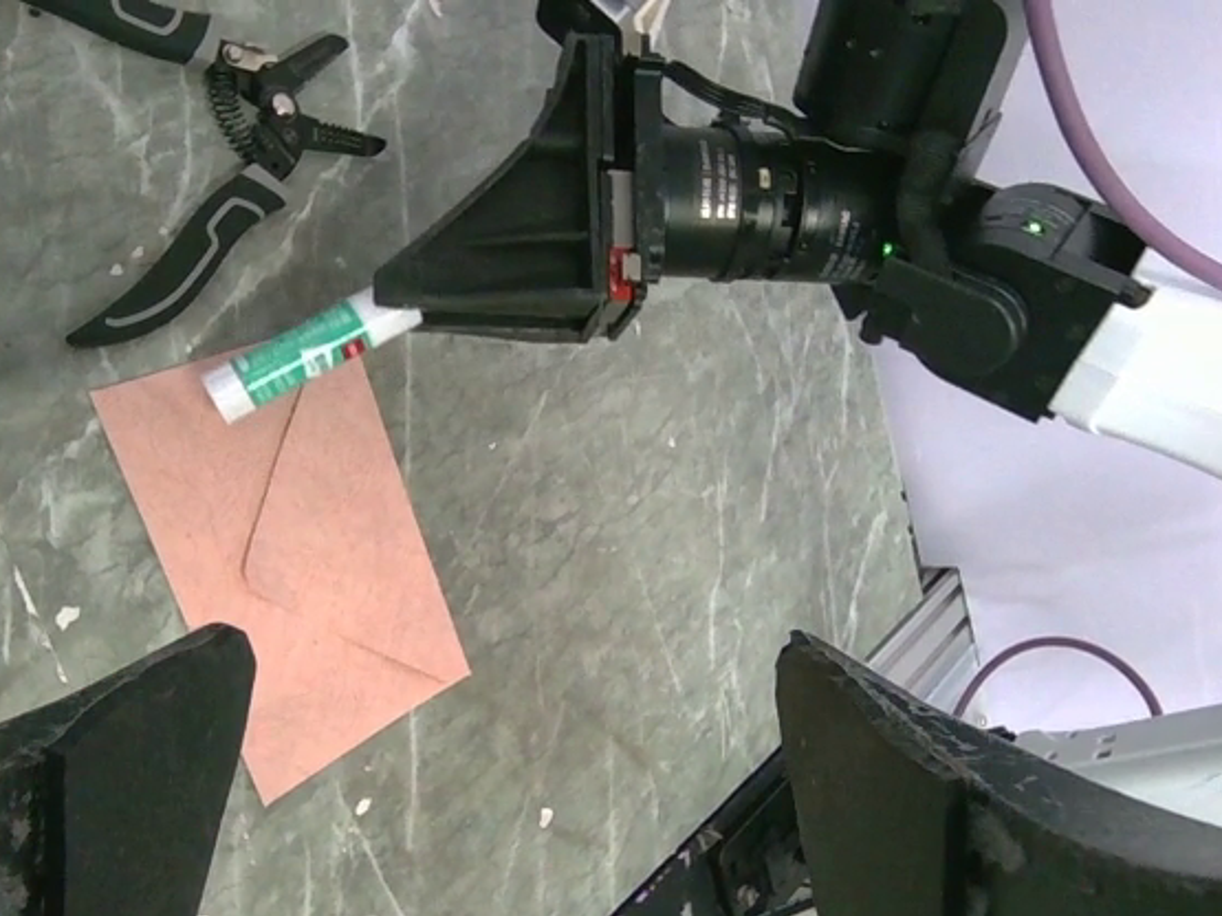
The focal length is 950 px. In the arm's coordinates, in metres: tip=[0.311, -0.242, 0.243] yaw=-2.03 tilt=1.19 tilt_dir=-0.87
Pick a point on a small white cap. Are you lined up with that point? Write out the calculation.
Small white cap: pixel (225, 386)
Where the gripper would land, going straight down: (46, 648)
Offset right in the picture ≈ 0.042 m
Offset up in the picture ≈ 0.091 m
Picture right, in the arm's axes = (cos(yaw), sin(yaw)) = (cos(-2.03), sin(-2.03)) = (-0.443, -0.896)
Picture up, in the arm's axes = (-sin(yaw), cos(yaw)) = (0.896, -0.443)
Move = offset right · picture right + offset up · picture up = 0.042 · (-0.443, -0.896) + 0.091 · (0.896, -0.443) = (0.063, -0.078) m
Target = tip + move = (0.311, -0.242) + (0.063, -0.078) = (0.374, -0.320) m
Distance to move = √(0.063² + (-0.078)²) = 0.100 m
Lined up (within 0.02 m)? 0.100 ≥ 0.02, so no
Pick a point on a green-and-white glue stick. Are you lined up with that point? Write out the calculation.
Green-and-white glue stick: pixel (355, 324)
Where the gripper would land, going straight down: (46, 648)
Offset right in the picture ≈ 0.077 m
Offset up in the picture ≈ 0.116 m
Picture right, in the arm's axes = (cos(yaw), sin(yaw)) = (cos(-2.03), sin(-2.03)) = (-0.443, -0.896)
Picture up, in the arm's axes = (-sin(yaw), cos(yaw)) = (0.896, -0.443)
Move = offset right · picture right + offset up · picture up = 0.077 · (-0.443, -0.896) + 0.116 · (0.896, -0.443) = (0.070, -0.120) m
Target = tip + move = (0.311, -0.242) + (0.070, -0.120) = (0.381, -0.362) m
Distance to move = √(0.070² + (-0.120)²) = 0.139 m
Lined up (within 0.02 m)? 0.139 ≥ 0.02, so no
